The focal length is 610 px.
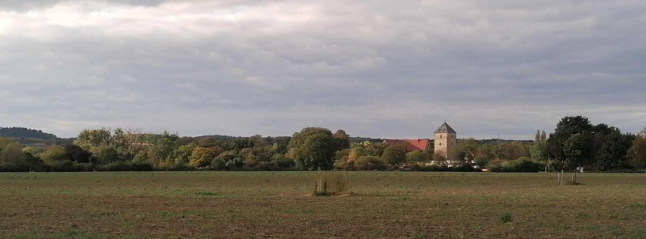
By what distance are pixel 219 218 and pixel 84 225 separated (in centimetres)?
374

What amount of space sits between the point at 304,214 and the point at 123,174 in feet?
170

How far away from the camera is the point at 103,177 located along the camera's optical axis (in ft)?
176

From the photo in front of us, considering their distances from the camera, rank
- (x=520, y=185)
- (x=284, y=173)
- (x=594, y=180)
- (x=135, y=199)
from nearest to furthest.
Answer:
(x=135, y=199)
(x=520, y=185)
(x=594, y=180)
(x=284, y=173)

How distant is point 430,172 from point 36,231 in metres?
66.5

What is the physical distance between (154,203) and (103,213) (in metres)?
4.19

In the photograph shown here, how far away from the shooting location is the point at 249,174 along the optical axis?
69812mm

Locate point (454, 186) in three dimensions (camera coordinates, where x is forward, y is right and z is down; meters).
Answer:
(39.62, 8.53, 4.36)

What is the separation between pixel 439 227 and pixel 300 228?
3.54m

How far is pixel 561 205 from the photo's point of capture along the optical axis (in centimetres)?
2245

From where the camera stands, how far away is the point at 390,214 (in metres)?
19.2

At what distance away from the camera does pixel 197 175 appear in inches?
2456

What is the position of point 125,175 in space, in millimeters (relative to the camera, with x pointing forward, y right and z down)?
(59875, -19380, 5514)

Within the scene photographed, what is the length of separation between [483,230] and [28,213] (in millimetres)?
13759

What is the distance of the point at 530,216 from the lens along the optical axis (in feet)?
60.5

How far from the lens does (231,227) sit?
621 inches

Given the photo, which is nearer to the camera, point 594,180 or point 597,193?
point 597,193

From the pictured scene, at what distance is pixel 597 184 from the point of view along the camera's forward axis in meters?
43.3

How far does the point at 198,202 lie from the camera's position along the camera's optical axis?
23688 millimetres

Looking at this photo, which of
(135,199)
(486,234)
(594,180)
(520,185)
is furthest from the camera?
(594,180)

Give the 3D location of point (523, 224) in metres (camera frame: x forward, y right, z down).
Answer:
(16.36, 5.37, 2.82)

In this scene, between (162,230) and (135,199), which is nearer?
(162,230)

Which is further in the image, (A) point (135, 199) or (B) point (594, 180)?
(B) point (594, 180)
